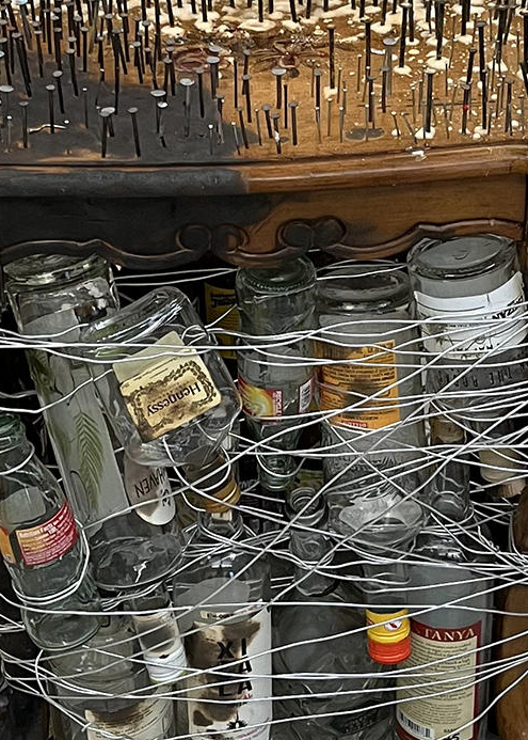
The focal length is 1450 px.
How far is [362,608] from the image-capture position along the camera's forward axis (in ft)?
4.66

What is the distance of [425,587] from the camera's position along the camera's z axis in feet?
4.48

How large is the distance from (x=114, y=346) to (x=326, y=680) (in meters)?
0.48

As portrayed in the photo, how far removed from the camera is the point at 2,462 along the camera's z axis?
50.2 inches

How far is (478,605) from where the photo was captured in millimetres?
1411

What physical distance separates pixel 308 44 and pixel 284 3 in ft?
0.29

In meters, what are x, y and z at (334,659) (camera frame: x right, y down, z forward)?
(0.07, 0.30, 1.51)

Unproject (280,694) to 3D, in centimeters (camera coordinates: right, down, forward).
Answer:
(2, 34, 153)

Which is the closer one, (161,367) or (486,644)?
(161,367)

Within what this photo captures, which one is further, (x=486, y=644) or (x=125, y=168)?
(x=486, y=644)

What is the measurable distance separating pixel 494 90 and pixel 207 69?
10.2 inches

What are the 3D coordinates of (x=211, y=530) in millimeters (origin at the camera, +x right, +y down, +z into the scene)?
(-49, 150, 1365)

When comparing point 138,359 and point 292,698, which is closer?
point 138,359

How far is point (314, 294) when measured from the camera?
1291 millimetres

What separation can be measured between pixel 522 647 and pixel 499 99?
558 millimetres

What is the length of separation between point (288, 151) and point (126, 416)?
277 millimetres

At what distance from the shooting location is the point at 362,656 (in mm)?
1505

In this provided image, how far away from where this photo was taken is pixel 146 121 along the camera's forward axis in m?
1.22

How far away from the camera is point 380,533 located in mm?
1348

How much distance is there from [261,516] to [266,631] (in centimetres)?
11

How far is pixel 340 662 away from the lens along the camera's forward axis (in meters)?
1.51
